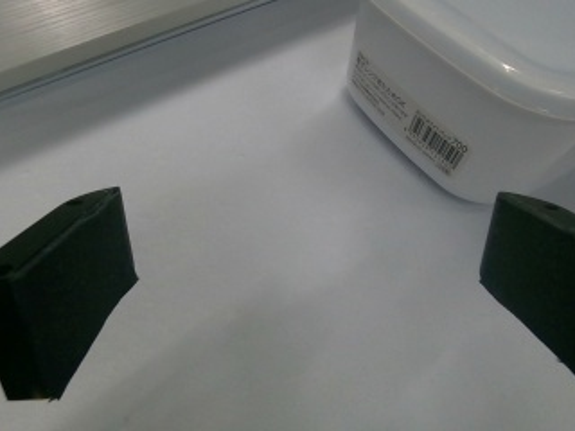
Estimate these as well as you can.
### how far is the point at (27, 329) from the barcode label at (437, 142) in real life
I need it in cm. Leave out the unit.
15.0

### how far is the point at (38, 316) from the point at (216, 270) in real life
I need it in cm. Leave out the unit.
8.3

### how far is the point at (105, 22) from the point at (423, 83) in real life
I need it in cm. Leave out the unit.
16.7

### how far is the point at (304, 372) from the point at (238, 42) in real life
I need it in cm. Leave out the unit.
18.5

### Find the depth of the barcode label at (437, 142). I need it in cm. Leave out the unit.
15.9

### depth of the point at (216, 270)
I need it in cm. Leave out the unit.
14.6

### Relative to the camera, is the point at (304, 372) farther off than the point at (27, 329)? Reply YES or NO.
YES.

